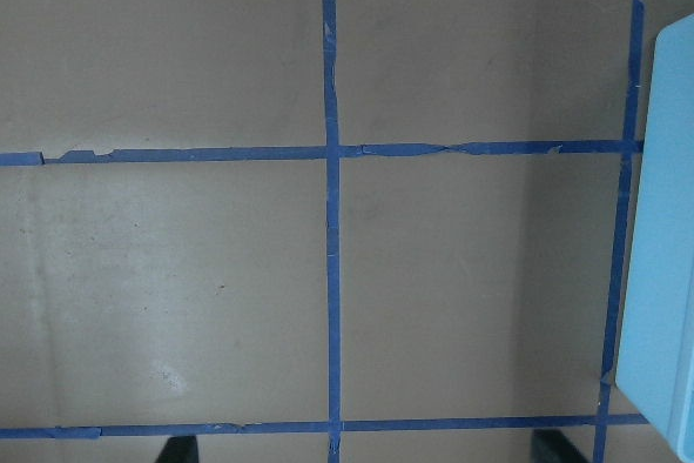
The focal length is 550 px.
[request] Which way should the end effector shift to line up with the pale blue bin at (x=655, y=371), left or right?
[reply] Right
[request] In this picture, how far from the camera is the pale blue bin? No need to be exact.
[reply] 41 centimeters
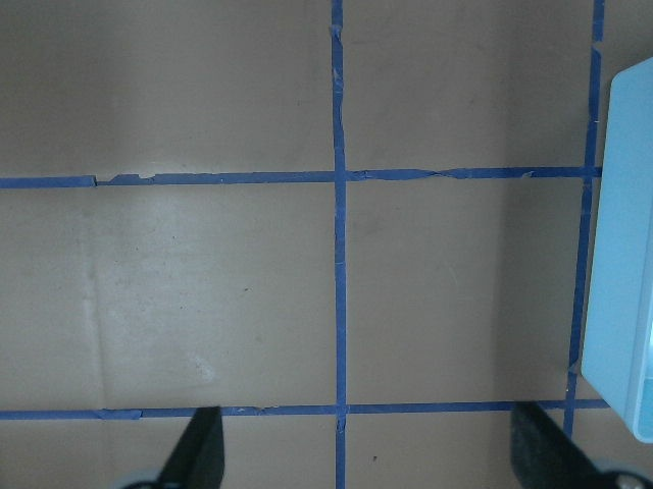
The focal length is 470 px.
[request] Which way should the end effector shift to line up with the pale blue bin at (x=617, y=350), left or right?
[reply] Right
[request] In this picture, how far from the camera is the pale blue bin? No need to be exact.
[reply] 42 centimeters
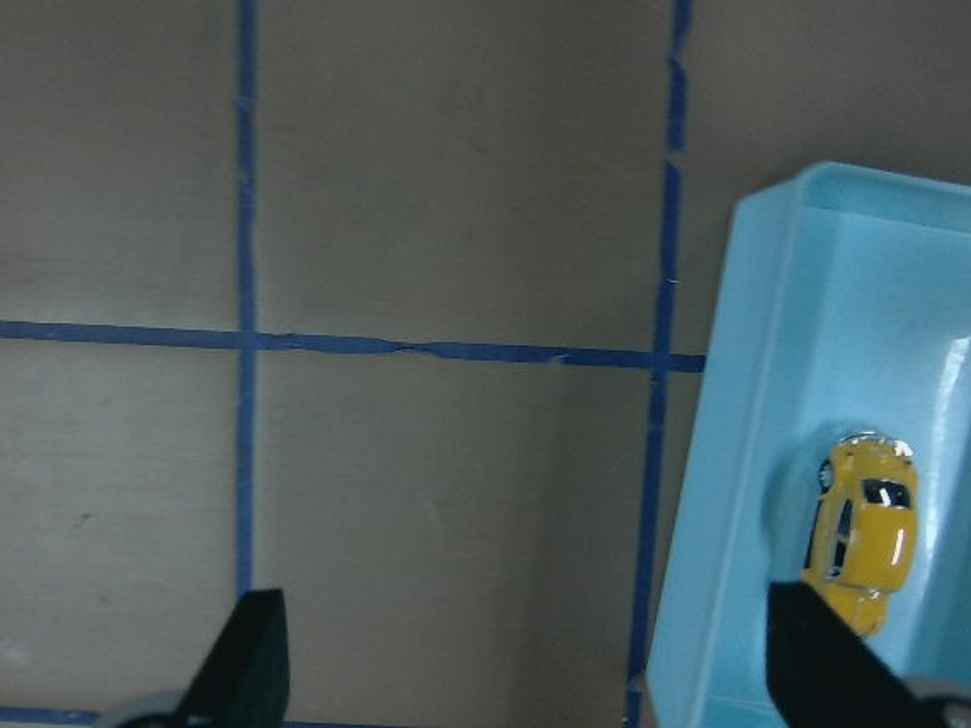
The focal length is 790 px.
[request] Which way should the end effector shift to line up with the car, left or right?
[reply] Right
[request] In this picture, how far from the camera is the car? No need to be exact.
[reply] 43 centimeters
